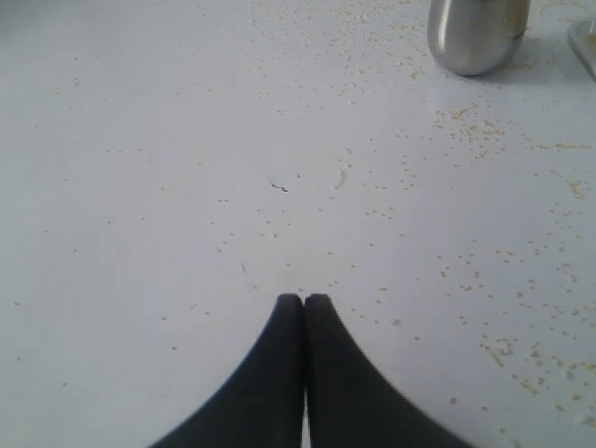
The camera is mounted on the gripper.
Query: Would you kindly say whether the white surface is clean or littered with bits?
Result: Littered with small bits
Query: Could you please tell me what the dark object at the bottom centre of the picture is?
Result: The gripper's fingers
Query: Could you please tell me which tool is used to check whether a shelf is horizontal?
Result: A spirit level
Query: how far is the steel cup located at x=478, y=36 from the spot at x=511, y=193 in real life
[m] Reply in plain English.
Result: Straight-line distance, the spot at x=511, y=193 to the steel cup located at x=478, y=36: 0.131 m.
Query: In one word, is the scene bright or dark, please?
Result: Bright
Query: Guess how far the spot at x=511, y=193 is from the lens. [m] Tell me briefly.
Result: The scene depth at the spot at x=511, y=193 is 0.300 m.
